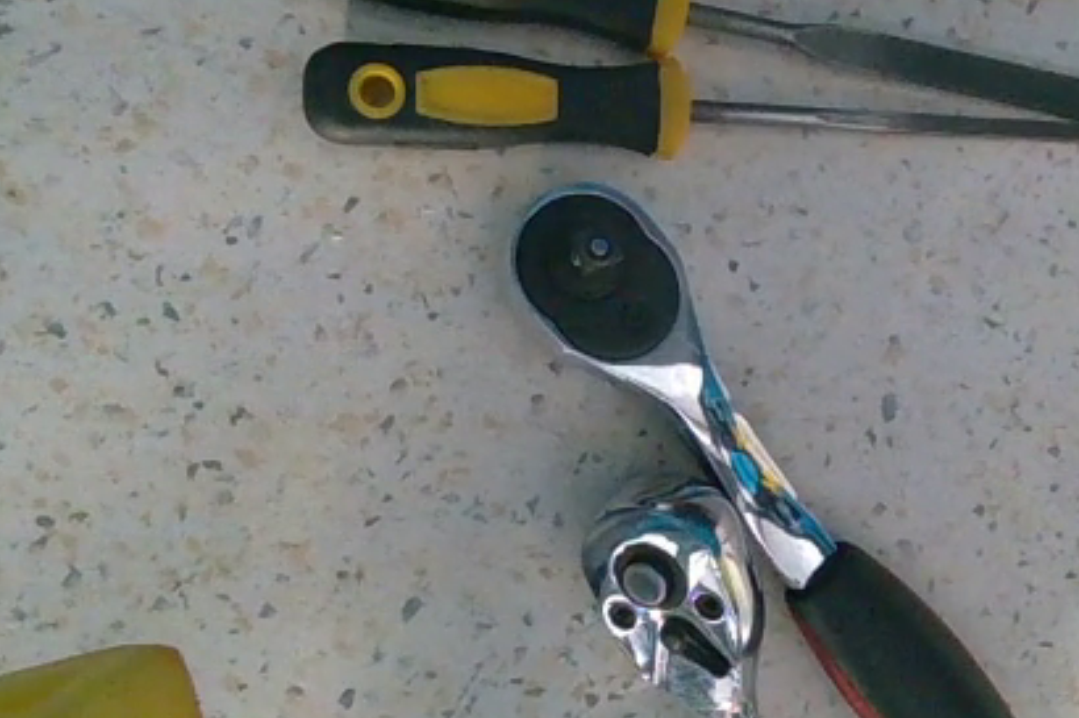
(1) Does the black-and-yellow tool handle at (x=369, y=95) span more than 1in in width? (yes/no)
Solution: No
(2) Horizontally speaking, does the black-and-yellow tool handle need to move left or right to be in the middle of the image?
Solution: right
